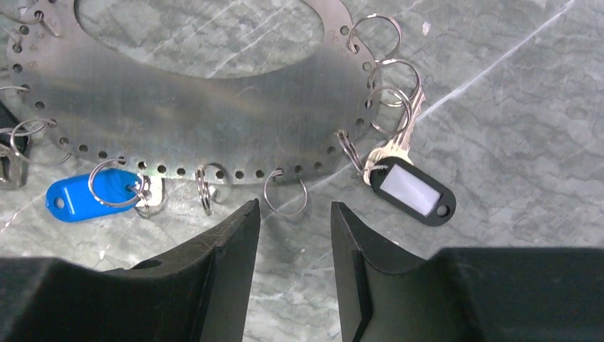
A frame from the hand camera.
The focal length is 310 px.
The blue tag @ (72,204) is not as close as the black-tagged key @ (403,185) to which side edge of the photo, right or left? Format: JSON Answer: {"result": "right"}
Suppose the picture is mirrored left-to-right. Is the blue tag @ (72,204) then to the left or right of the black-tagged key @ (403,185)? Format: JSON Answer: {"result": "right"}
